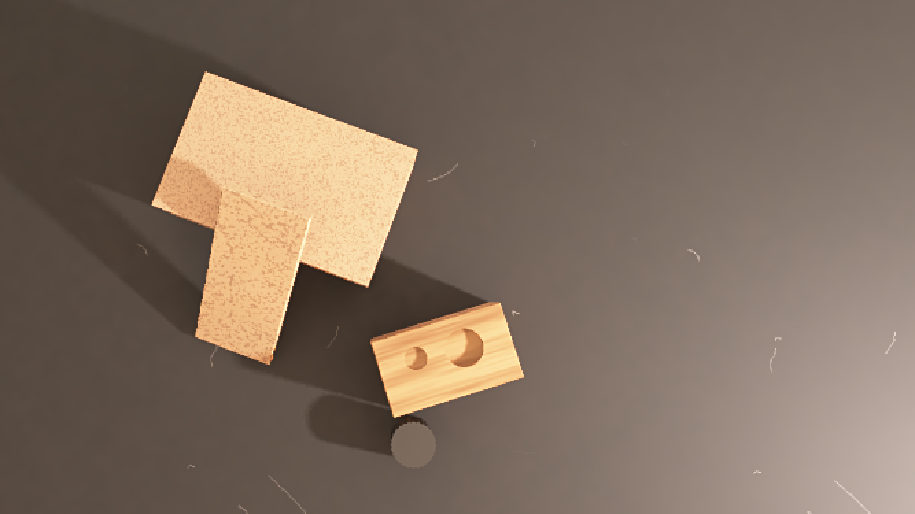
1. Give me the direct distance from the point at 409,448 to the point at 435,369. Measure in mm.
52
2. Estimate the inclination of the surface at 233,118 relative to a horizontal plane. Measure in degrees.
0
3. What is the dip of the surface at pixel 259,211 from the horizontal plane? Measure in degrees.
46
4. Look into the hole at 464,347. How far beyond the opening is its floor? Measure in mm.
5
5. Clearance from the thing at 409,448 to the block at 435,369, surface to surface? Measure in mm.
7
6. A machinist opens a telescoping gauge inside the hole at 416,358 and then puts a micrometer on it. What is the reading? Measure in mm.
13
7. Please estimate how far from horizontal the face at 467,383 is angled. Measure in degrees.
0
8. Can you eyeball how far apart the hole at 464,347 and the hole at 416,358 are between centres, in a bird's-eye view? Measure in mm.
27
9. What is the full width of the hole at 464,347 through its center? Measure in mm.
21
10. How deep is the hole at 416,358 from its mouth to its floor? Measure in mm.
3
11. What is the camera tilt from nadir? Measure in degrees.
6
